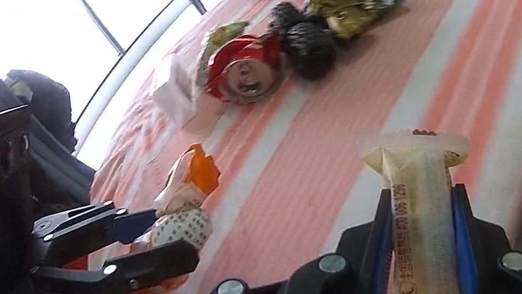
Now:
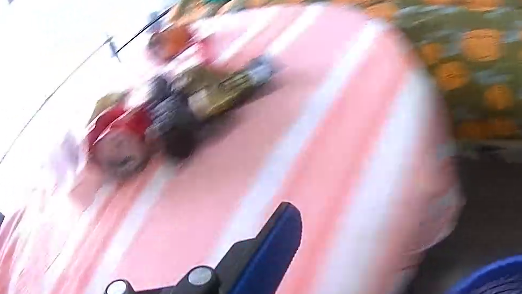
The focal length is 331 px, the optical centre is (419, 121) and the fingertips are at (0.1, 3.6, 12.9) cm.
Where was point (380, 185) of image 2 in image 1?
out of view
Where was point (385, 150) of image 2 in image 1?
out of view
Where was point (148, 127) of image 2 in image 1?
[280, 52]
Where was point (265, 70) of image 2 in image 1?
out of view
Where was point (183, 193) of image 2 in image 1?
[325, 110]
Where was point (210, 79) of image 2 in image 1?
[343, 5]
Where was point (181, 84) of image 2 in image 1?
[314, 9]
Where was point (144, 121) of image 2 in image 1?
[275, 48]
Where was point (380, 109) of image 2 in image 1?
[513, 28]
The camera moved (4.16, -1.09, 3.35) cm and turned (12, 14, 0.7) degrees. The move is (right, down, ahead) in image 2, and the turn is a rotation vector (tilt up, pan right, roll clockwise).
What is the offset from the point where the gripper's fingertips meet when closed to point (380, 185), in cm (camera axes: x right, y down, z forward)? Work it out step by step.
Match in image 1: out of view, so can't triangulate
Depth ≈ 20.1 cm
Right of the camera = (x − centre x) × depth ÷ focal length = (380 − 419) × 20.1 ÷ 331 = -2.4 cm
Down from the camera = (y − centre y) × depth ÷ focal length = (185 − 121) × 20.1 ÷ 331 = 3.9 cm
Offset = (right, down, depth) − fingertips = (-2.4, 3.9, 20.1) − (0.1, 3.6, 12.9) = (-2.5, 0.3, 7.2) cm
Between the fingers? no
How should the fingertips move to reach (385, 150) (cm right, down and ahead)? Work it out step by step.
Match in image 1: out of view, so can't triangulate
Depth ≈ 22.4 cm
Right of the camera = (x − centre x) × depth ÷ focal length = (385 − 419) × 22.4 ÷ 331 = -2.3 cm
Down from the camera = (y − centre y) × depth ÷ focal length = (150 − 121) × 22.4 ÷ 331 = 2.0 cm
Offset = (right, down, depth) − fingertips = (-2.3, 2.0, 22.4) − (0.1, 3.6, 12.9) = (-2.4, -1.6, 9.5) cm
Between the fingers? no
